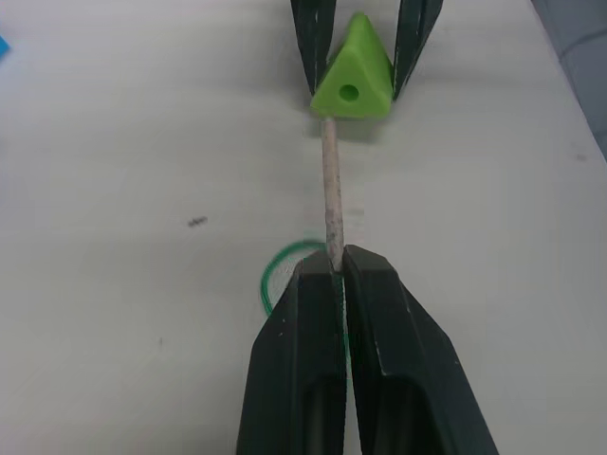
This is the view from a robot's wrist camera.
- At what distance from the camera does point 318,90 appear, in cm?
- Approx. 15.0 cm
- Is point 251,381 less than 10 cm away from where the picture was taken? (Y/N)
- Y
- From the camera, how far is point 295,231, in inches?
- Approx. 5.5 in
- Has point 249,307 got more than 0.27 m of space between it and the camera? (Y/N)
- N
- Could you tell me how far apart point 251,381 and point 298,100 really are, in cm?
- Approx. 14.3 cm
